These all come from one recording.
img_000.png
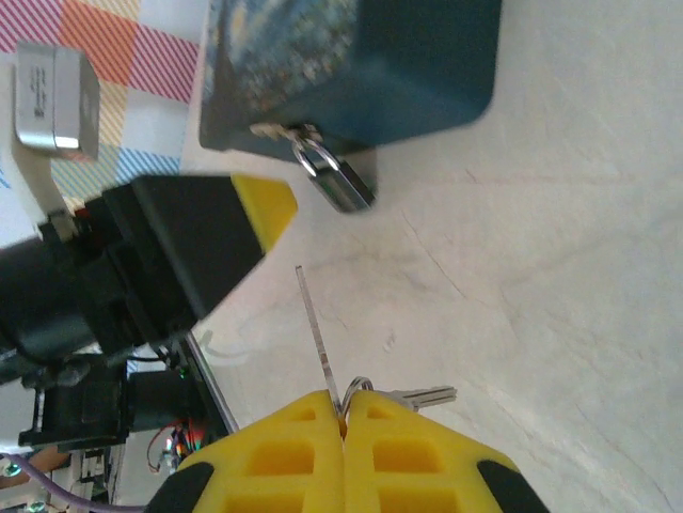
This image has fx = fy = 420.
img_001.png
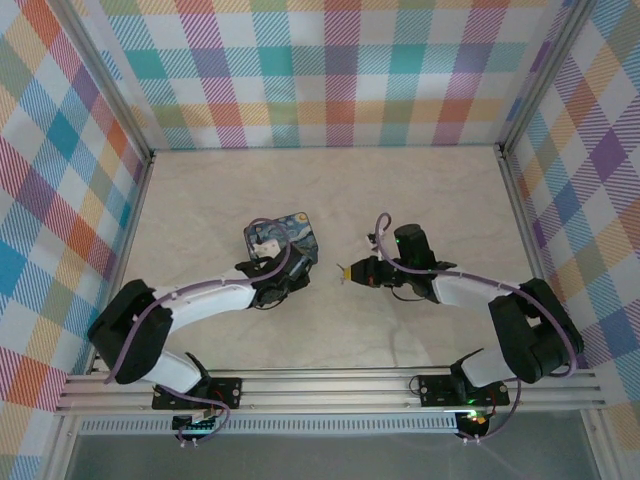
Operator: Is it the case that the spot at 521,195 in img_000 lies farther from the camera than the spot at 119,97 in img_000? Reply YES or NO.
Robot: NO.
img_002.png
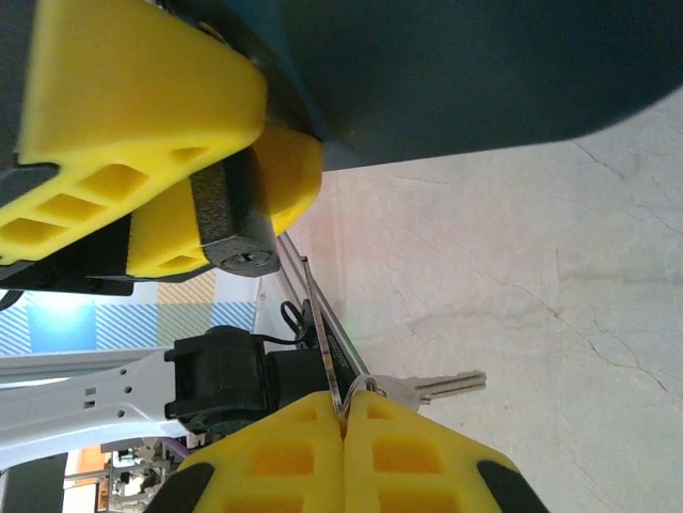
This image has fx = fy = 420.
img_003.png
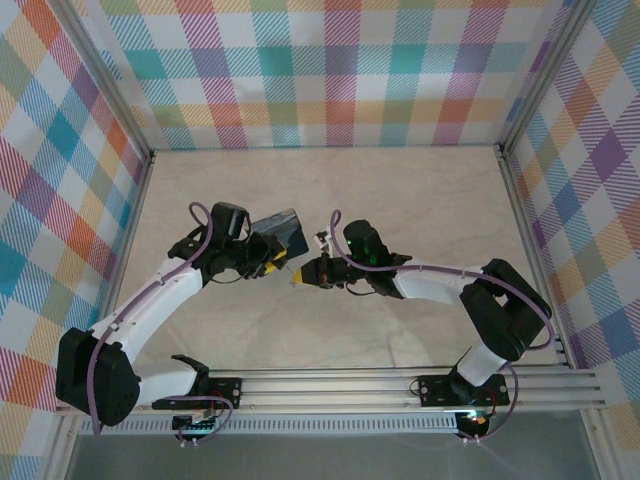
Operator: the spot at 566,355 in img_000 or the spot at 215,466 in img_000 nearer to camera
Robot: The spot at 215,466 in img_000.
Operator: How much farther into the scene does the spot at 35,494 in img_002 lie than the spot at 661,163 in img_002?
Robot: Approx. 0.609 m.
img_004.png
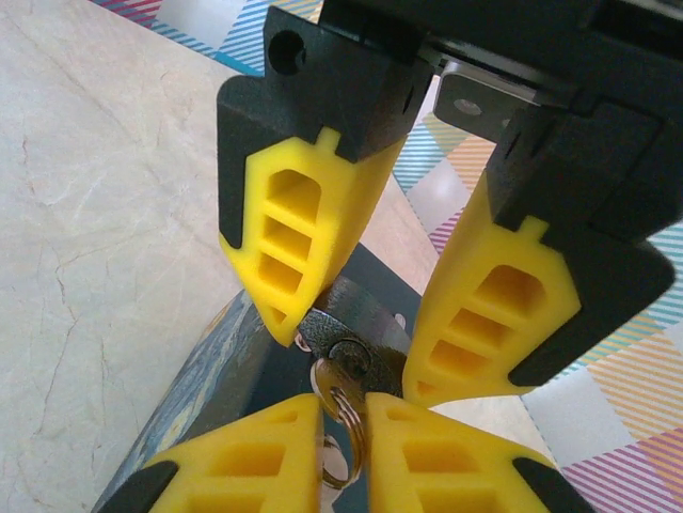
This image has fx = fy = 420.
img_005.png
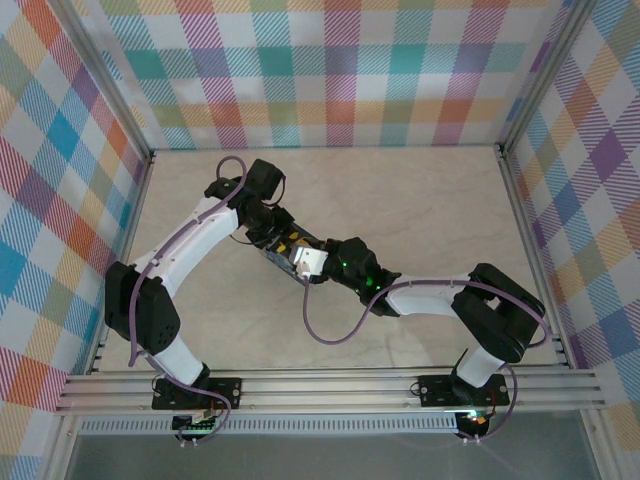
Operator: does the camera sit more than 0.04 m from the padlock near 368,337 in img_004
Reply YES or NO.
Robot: YES.
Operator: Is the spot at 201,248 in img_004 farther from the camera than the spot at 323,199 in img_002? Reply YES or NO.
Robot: NO.
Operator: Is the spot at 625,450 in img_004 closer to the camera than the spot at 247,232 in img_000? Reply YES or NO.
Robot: NO.
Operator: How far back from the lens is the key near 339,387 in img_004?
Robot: Approx. 0.100 m.
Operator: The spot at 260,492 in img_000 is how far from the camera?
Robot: Approx. 0.059 m.
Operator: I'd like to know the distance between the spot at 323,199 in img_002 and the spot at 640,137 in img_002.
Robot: Approx. 0.333 m.
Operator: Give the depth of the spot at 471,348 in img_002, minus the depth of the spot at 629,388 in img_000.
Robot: 0.123 m.
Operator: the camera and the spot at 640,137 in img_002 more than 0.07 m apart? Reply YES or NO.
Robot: YES.
